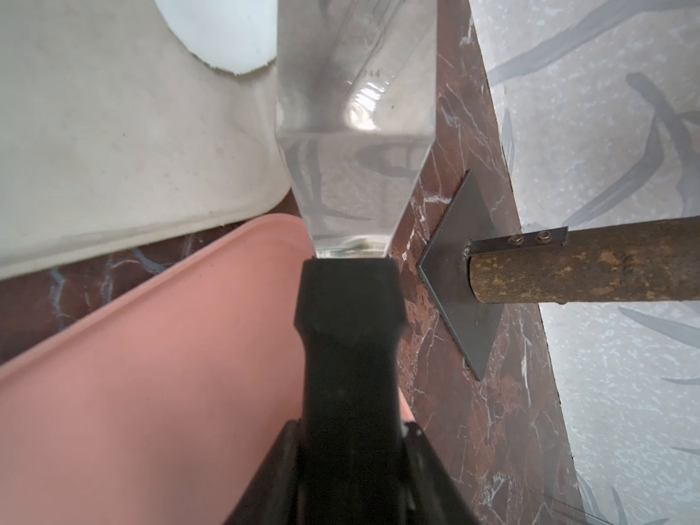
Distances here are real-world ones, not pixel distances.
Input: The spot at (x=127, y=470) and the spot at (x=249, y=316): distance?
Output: About 6.3 centimetres.
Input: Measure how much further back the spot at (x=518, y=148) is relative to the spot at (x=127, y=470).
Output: About 30.2 centimetres.
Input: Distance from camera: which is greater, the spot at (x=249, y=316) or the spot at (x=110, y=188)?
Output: The spot at (x=249, y=316).
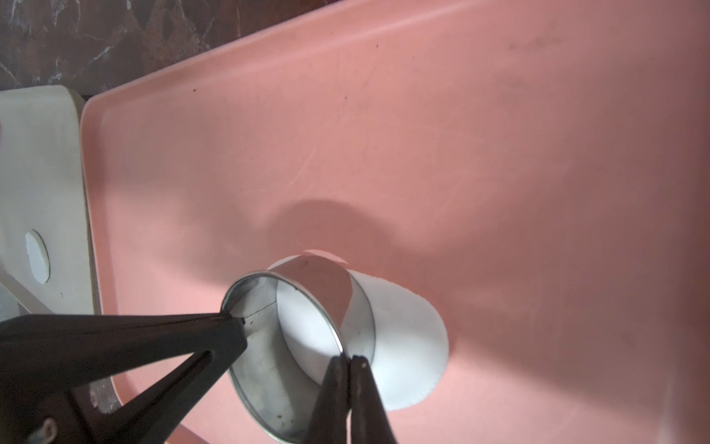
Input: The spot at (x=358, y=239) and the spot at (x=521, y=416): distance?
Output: About 9.3 centimetres.
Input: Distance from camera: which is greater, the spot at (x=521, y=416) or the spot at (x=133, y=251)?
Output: The spot at (x=133, y=251).
